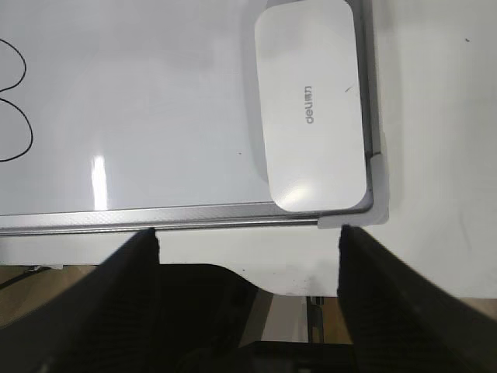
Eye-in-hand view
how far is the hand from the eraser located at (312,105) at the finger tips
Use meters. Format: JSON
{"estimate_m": 0.146}

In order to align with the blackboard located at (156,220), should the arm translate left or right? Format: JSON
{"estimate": "left"}

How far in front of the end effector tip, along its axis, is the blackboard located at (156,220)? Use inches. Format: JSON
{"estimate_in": 6.4}

